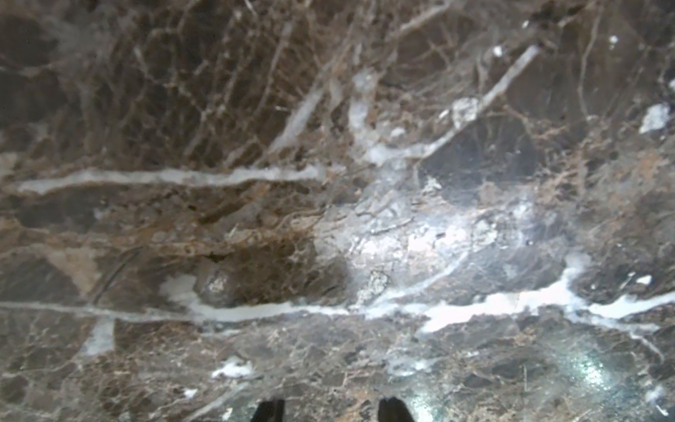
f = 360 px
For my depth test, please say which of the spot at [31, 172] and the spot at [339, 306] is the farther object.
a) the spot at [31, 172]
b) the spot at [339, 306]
b
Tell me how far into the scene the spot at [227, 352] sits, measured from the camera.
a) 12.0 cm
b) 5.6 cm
a
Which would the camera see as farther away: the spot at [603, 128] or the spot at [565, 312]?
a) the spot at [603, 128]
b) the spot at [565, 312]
b
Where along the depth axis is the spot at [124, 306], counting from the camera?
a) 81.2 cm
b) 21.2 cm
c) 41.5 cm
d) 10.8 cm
d
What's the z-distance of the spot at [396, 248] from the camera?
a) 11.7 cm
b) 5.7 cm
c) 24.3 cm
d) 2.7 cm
a
